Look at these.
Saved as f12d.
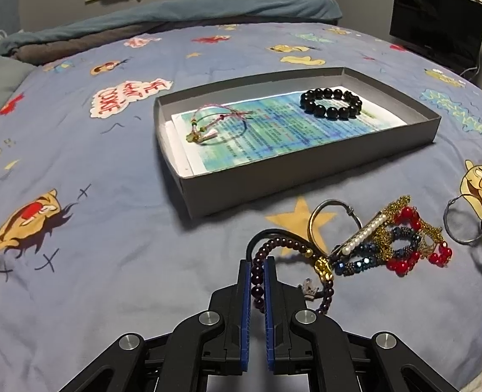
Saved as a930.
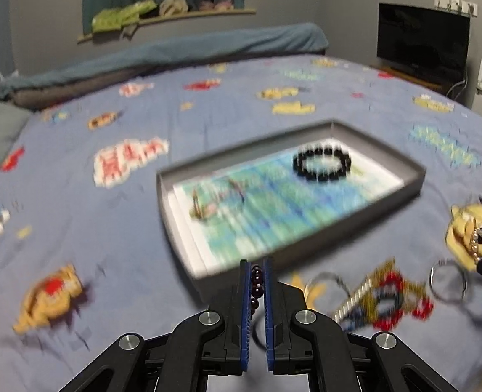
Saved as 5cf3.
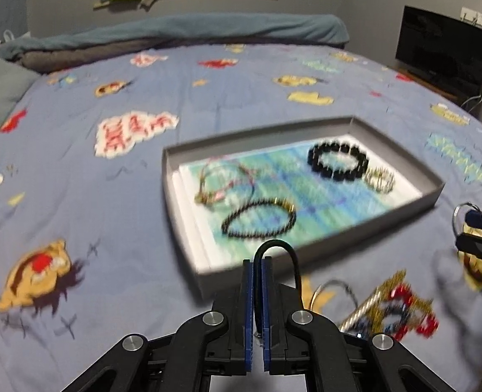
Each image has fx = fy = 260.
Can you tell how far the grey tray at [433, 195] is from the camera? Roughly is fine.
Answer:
Approx. 24 cm
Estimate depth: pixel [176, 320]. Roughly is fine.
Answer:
Approx. 18 cm
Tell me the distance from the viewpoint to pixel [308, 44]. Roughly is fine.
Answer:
Approx. 112 cm
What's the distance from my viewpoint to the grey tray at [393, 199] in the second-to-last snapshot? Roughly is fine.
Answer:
Approx. 24 cm
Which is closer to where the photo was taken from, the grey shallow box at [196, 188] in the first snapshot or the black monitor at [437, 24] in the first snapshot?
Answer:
The grey shallow box
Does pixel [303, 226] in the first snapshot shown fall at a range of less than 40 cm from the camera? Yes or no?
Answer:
Yes
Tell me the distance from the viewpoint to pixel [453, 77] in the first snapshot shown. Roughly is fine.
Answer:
Approx. 55 cm
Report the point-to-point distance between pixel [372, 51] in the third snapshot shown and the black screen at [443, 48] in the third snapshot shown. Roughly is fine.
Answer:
Approx. 72 cm
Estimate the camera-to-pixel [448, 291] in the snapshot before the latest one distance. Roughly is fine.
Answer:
Approx. 18 cm
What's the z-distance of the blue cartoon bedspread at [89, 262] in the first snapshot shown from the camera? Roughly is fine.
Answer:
Approx. 16 cm
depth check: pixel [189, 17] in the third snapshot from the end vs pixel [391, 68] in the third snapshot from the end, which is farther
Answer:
Pixel [189, 17] in the third snapshot from the end
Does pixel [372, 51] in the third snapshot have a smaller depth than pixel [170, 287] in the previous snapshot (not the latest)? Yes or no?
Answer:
No
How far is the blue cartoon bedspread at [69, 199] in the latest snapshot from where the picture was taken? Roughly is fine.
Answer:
Approx. 28 cm
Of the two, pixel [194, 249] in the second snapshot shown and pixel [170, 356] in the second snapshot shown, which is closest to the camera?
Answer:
Pixel [170, 356] in the second snapshot shown
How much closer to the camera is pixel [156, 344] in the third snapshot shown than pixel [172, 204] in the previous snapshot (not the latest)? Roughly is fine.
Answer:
25 cm
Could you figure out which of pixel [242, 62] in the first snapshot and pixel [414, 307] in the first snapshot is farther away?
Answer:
Pixel [242, 62] in the first snapshot
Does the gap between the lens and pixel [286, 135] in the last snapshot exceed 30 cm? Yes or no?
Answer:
Yes
